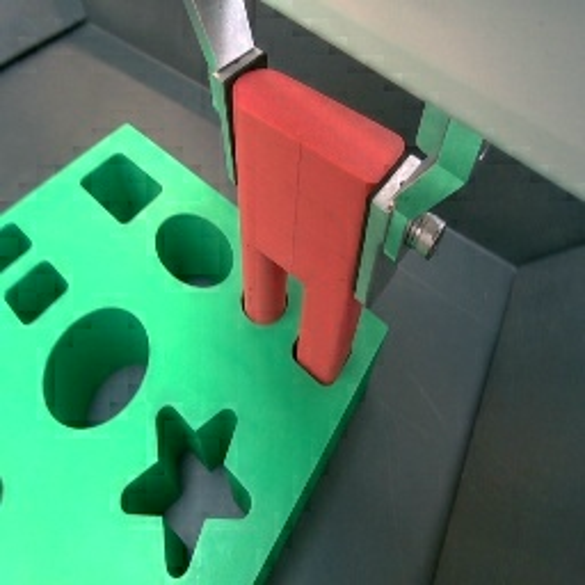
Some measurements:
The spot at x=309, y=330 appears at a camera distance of 168 millimetres.
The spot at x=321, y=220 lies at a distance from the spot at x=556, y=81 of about 75 millimetres.
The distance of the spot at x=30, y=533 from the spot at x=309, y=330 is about 134 millimetres.
